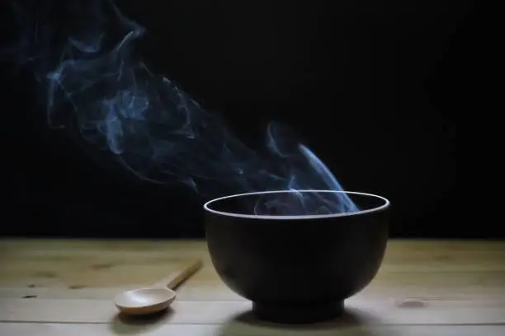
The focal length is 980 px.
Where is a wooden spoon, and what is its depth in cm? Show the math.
Pixel: (155, 292)
Edge pixels: (120, 310), (201, 265)
Apparent size = sqrt((201 - 120)^2 + (310 - 265)^2) = 93 px
Real size ≈ 7.3 cm
Distance = focal length * real size / apparent size = 980 * 7.3 / 93 = 76.9 cm
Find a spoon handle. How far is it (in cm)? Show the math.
Pixel: (179, 275)
Edge pixels: (155, 287), (201, 262)
Apparent size = sqrt((201 - 155)^2 + (287 - 262)^2) = 52 px
Real size ≈ 4.6 cm
Distance = focal length * real size / apparent size = 980 * 4.6 / 52 = 86.7 cm
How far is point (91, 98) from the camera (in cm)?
105.4
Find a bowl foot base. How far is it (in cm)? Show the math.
Pixel: (298, 312)
Edge pixels: (253, 312), (343, 311)
Apparent size = sqrt((343 - 253)^2 + (312 - 311)^2) = 90 px
Real size ≈ 6.6 cm
Distance = focal length * real size / apparent size = 980 * 6.6 / 90 = 71.9 cm
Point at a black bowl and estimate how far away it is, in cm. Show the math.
Pixel: (296, 254)
Edge pixels: (209, 251), (382, 254)
Apparent size = sqrt((382 - 209)^2 + (254 - 251)^2) = 173 px
Real size ≈ 12.1 cm
Distance = focal length * real size / apparent size = 980 * 12.1 / 173 = 68.5 cm
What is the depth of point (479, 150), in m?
1.018
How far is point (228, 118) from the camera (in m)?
1.043
